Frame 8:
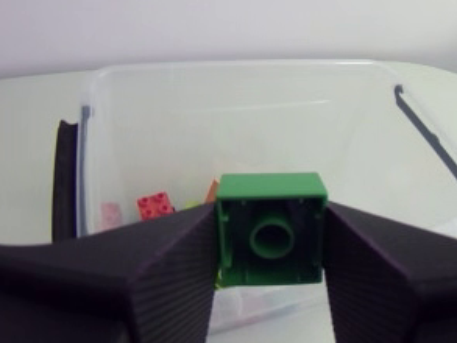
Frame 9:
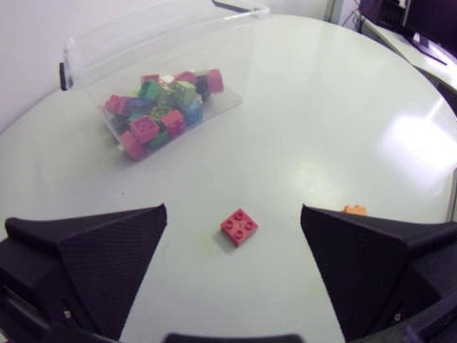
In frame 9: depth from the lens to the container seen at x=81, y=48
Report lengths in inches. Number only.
9.5
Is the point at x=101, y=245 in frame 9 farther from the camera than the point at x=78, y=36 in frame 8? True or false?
False
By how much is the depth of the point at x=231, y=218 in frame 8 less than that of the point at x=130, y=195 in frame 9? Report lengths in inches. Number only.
7.0
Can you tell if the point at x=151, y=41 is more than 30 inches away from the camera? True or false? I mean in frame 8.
False
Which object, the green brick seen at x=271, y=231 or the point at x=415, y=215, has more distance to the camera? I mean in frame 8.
point at x=415, y=215
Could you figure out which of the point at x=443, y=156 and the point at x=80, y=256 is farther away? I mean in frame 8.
point at x=443, y=156
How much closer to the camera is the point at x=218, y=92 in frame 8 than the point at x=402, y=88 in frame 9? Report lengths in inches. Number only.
6.5
